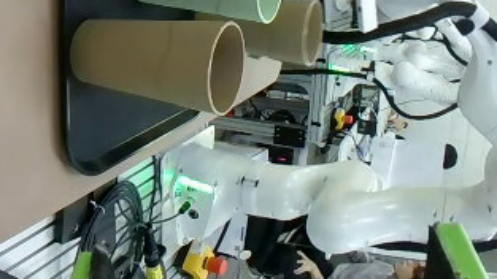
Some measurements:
Cropping away the half of the image without the part of the black tray at (108, 124), which half would be kept, right or left?
Answer: left
Suppose the robot wants the black tray at (108, 124) to leave its view as fast as possible. Should it rotate the camera right or left?
Answer: right
